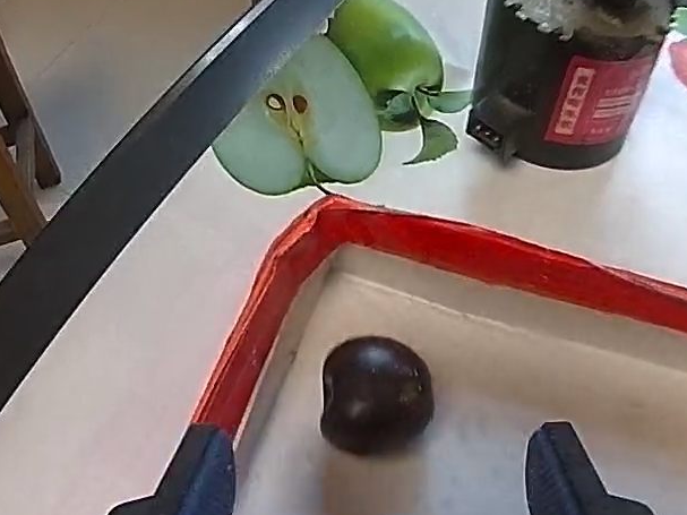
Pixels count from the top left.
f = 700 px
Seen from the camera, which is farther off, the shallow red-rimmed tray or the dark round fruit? The shallow red-rimmed tray.
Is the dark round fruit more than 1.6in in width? No.
